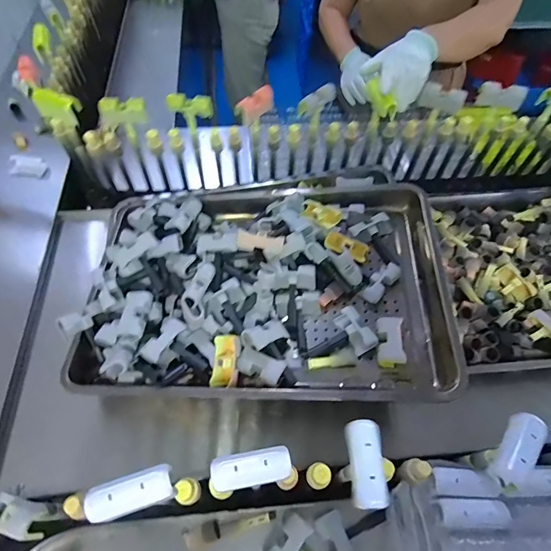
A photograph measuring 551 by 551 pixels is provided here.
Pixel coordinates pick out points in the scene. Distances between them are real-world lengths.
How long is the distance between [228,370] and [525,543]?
0.41 meters

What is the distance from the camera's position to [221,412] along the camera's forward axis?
655 millimetres

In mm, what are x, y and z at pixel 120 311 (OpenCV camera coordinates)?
(-251, 58, 610)

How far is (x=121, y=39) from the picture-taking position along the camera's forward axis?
1367 mm

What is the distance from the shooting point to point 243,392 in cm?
53.1

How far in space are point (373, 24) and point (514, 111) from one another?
461 millimetres

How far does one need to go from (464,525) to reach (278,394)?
26.4cm

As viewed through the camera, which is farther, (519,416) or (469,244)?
(469,244)

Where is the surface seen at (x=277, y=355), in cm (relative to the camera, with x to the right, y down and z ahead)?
(0.4, 12.2, 57.1)

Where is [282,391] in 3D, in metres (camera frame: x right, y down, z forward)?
(0.011, 0.167, 0.539)

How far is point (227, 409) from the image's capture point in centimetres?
65.6

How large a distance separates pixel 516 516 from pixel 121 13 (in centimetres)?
167.3

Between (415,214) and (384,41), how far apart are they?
57.3 centimetres

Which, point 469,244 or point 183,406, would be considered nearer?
point 183,406

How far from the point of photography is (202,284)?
59.6 centimetres

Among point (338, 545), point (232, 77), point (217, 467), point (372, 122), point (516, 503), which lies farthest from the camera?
point (232, 77)

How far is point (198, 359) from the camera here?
574 mm

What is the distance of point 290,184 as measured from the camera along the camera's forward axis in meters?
0.81

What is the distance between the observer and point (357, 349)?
582 millimetres

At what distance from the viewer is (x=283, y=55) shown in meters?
2.26

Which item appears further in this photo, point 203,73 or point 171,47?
point 203,73

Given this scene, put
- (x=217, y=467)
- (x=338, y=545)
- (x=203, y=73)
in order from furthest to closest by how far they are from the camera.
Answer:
(x=203, y=73) > (x=338, y=545) > (x=217, y=467)

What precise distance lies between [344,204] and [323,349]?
0.28 meters
